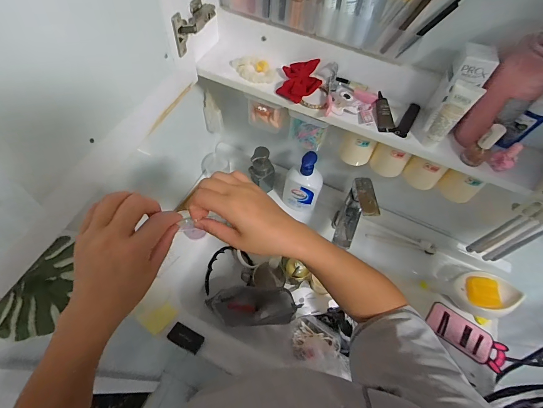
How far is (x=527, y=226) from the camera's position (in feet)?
1.684

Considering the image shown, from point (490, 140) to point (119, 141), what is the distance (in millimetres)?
538

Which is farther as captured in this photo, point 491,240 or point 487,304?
point 487,304

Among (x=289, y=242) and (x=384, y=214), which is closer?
(x=289, y=242)

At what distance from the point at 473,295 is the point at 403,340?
1.496 feet

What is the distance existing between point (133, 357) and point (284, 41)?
4.439 ft

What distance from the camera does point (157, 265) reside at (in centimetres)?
29.4

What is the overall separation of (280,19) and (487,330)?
2.543ft

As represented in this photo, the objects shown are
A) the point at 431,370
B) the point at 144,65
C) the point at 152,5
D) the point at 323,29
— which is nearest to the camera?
the point at 431,370

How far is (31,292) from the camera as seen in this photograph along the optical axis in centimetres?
43.3

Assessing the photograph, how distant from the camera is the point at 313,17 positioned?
471 mm

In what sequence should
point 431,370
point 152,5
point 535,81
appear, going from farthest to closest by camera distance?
point 152,5, point 535,81, point 431,370

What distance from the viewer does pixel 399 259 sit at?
0.744 meters

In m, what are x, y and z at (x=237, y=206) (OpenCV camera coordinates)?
(-0.034, 0.003, 0.302)

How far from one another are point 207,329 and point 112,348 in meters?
0.891

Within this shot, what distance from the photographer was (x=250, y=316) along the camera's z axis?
0.756m

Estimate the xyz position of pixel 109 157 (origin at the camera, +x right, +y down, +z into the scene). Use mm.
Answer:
(-239, -68, 444)

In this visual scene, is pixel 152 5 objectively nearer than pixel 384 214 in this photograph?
Yes

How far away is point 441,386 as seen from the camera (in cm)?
27.6

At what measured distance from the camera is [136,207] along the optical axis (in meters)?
0.270

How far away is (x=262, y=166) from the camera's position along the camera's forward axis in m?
0.733

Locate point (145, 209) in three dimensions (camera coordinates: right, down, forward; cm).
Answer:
(-11.7, 0.5, 27.9)

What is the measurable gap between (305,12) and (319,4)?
0.086 ft
